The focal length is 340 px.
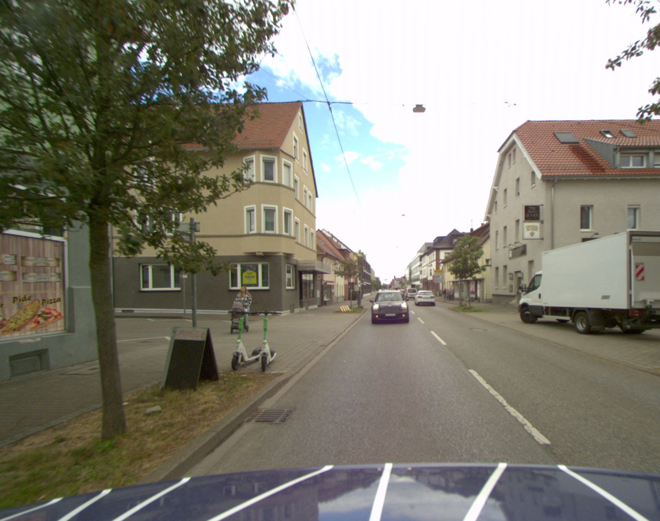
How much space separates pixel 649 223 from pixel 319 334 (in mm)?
20111

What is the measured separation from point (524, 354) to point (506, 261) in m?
19.7

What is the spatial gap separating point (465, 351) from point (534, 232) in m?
13.9

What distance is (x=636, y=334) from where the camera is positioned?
763 centimetres

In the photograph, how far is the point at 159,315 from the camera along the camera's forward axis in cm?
2148

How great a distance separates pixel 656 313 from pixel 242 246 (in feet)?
64.7

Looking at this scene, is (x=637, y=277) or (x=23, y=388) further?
(x=637, y=277)

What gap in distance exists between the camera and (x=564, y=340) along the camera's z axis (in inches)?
367

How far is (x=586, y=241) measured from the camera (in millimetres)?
17709

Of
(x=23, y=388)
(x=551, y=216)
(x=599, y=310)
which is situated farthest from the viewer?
(x=551, y=216)

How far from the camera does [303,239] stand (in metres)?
26.0

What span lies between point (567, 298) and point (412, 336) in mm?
5617

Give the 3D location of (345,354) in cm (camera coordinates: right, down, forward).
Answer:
(47, 253, 886)

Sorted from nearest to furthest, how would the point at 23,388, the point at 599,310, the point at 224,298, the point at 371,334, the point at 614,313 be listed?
the point at 23,388 < the point at 614,313 < the point at 599,310 < the point at 371,334 < the point at 224,298

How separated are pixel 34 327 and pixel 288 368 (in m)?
4.67

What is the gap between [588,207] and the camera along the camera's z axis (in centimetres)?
1804

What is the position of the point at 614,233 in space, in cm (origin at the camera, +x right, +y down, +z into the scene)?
(1676, -167, 1740)

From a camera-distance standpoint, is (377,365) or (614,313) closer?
(377,365)

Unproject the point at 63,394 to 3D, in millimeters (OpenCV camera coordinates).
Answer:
(-4219, 2230, 6156)

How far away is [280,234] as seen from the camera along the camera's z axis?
21189mm

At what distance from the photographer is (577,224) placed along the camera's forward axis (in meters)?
17.8

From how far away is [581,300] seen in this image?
966 centimetres

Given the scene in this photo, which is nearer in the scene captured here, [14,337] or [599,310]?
[14,337]
